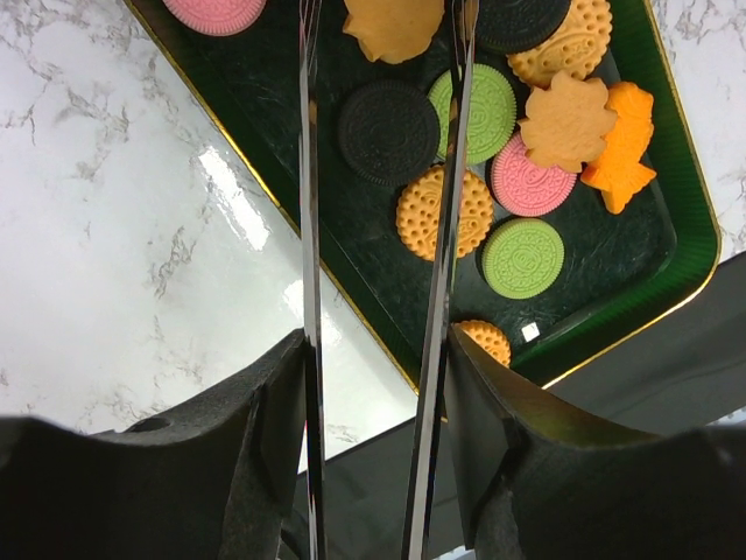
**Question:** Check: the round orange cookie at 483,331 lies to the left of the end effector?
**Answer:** nope

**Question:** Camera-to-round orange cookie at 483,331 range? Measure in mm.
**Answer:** 251

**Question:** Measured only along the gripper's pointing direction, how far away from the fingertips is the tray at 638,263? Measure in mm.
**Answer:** 95

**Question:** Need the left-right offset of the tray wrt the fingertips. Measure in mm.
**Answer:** right by 152

